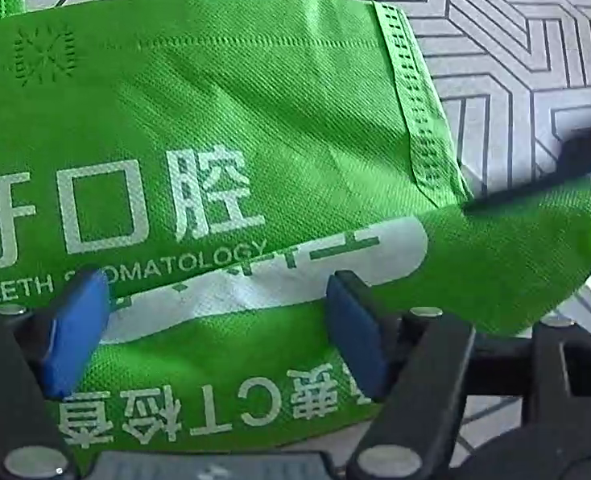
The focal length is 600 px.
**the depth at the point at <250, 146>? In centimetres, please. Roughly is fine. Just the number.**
18

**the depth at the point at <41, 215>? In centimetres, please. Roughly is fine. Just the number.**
16

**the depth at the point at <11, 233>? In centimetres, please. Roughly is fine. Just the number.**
15

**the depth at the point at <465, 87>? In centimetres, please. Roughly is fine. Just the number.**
28

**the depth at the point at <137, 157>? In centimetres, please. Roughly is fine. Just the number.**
17

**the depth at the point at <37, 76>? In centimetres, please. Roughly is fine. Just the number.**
17

